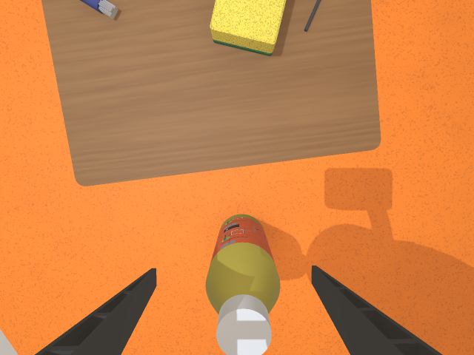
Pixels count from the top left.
**Can you tell me the distance from the gripper's fingers to the bottle (mm)? Digits only.**
14

**Is the point at (290, 43) leftward or rightward of the gripper?**
right

**What's the approach distance from the fingertips to the point at (227, 257) (mm)? Digits only.**
31

